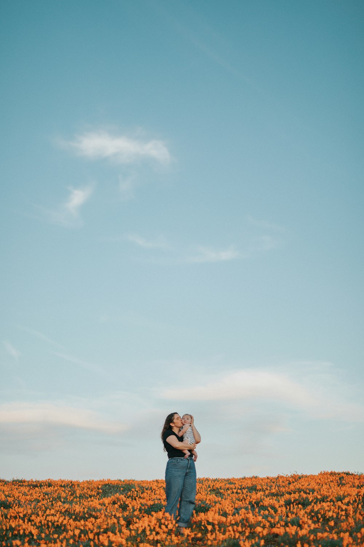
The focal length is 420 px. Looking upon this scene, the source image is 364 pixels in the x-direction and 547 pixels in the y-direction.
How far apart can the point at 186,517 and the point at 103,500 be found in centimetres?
452

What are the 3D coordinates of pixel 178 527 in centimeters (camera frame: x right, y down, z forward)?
(-7, 536, 888)

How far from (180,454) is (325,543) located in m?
3.19

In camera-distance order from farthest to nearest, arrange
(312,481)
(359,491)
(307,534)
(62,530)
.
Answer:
(312,481)
(359,491)
(62,530)
(307,534)

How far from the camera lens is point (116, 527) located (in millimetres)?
9258

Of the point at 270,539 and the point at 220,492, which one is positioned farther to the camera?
the point at 220,492

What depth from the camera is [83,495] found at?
1441 cm

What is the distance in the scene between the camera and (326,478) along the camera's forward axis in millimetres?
16406

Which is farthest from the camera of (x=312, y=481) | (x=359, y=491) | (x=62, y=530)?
(x=312, y=481)

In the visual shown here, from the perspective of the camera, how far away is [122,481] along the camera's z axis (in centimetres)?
1777

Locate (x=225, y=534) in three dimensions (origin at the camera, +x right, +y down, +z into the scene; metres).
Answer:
(0.87, 5.15, 8.30)

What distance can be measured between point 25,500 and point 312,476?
452 inches

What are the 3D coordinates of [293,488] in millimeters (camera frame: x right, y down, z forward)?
(3779, 7256, 14219)

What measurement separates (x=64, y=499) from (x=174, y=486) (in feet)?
20.9

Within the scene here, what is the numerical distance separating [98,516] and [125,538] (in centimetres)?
258

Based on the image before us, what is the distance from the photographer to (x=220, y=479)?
1802cm

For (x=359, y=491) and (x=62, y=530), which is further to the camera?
(x=359, y=491)

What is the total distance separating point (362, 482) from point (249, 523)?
8136mm

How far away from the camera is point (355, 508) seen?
416 inches

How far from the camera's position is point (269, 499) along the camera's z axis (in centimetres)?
1227

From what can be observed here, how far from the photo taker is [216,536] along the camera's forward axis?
8.29 metres

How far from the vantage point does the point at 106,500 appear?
40.7 ft
